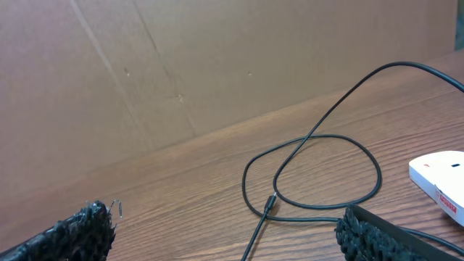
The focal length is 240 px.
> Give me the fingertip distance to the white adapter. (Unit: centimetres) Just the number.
29.5
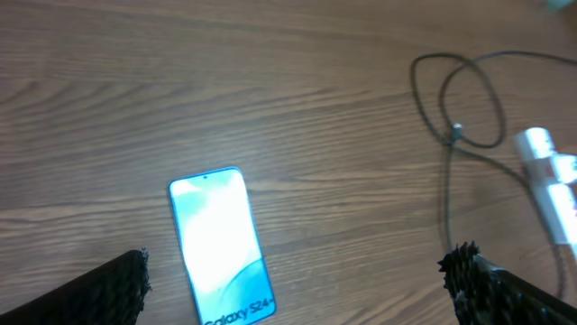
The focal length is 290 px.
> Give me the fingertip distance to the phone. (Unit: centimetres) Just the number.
22.1
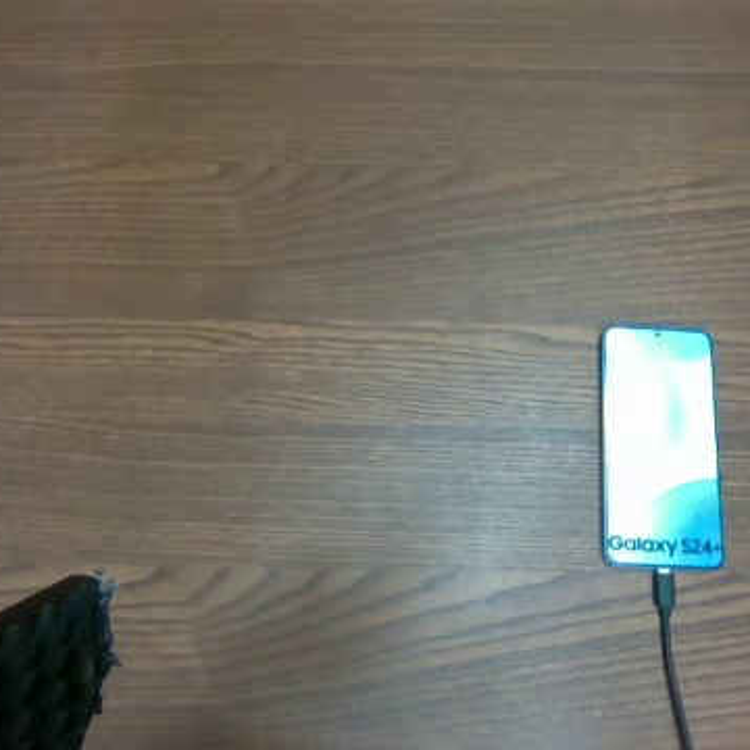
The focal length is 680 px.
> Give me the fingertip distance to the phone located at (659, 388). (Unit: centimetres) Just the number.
39.1
